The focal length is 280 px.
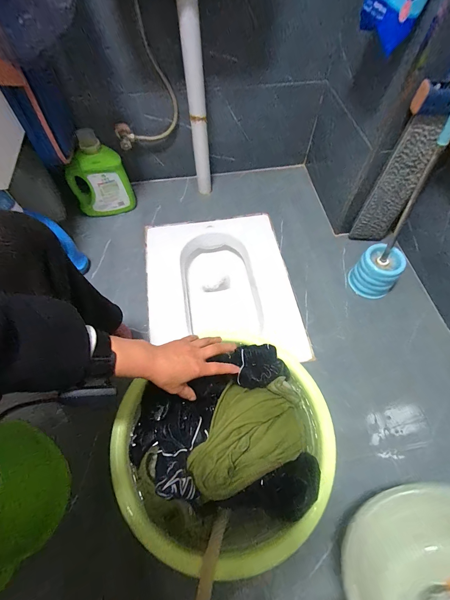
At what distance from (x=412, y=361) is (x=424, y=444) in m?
0.221

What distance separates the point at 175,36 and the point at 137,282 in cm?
65.4

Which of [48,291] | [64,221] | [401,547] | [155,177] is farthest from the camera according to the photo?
[155,177]

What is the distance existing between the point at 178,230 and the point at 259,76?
53.6cm

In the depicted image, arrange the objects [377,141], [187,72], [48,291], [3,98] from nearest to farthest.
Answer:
1. [48,291]
2. [3,98]
3. [377,141]
4. [187,72]

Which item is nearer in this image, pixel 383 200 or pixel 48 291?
pixel 48 291

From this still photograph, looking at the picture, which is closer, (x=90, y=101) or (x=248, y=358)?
(x=248, y=358)

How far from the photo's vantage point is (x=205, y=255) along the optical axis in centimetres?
104.3

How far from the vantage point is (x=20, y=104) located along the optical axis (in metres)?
0.642

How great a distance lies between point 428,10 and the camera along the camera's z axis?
1.711 feet

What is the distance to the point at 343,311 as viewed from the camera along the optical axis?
31.92 inches

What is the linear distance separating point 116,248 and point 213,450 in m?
0.722

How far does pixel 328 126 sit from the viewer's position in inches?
37.99

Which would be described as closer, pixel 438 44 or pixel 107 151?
pixel 438 44

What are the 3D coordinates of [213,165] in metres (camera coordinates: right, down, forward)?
(-0.041, -0.511, 1.093)

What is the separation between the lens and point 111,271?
90.9 centimetres

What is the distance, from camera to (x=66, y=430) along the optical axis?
23.09 inches

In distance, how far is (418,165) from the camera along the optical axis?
0.693 meters

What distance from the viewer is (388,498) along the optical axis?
47.0cm

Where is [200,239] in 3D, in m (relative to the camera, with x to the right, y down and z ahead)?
(-0.086, -0.210, 1.002)

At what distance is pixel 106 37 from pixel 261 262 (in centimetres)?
73.1

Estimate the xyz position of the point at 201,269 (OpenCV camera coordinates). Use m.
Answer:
(-0.087, -0.110, 1.037)

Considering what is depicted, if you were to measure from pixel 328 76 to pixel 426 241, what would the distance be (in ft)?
1.963
